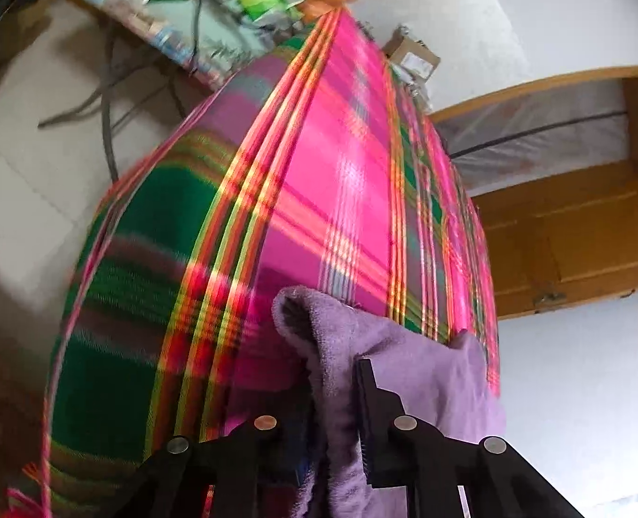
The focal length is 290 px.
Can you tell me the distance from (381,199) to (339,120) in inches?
3.01

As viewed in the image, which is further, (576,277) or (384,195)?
(576,277)

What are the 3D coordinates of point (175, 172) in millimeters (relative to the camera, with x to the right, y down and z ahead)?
(-59, -37, 106)

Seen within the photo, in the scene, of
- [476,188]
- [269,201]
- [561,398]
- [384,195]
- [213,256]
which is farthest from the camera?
[476,188]

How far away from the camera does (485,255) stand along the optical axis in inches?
28.43

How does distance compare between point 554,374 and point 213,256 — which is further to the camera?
point 554,374

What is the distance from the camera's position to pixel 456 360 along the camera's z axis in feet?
0.806

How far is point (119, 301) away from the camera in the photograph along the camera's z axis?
0.256 ft

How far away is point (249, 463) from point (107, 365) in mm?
54

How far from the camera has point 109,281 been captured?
78 millimetres

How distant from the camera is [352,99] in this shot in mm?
255

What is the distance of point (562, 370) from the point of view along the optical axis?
0.998m

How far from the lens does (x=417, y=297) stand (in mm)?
251

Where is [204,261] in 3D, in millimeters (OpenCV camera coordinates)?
(-44, 0, 107)

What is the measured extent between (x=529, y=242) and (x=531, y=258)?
0.395 ft

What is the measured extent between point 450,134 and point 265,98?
5.974ft

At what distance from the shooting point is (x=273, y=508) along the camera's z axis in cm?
8.5

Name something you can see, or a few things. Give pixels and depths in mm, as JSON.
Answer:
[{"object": "purple towel", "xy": [427, 375], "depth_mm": 206}]
